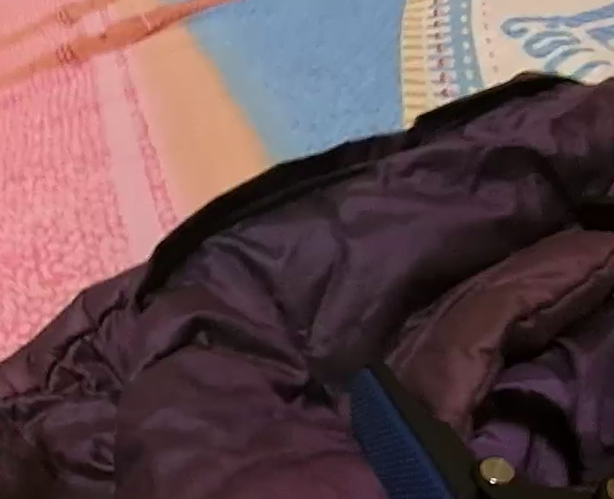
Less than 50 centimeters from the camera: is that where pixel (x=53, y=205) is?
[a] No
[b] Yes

[b] Yes

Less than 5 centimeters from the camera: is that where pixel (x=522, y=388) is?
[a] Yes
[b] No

[b] No

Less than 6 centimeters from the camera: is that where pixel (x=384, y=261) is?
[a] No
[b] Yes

[a] No

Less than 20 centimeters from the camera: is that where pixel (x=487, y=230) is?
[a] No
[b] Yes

[b] Yes

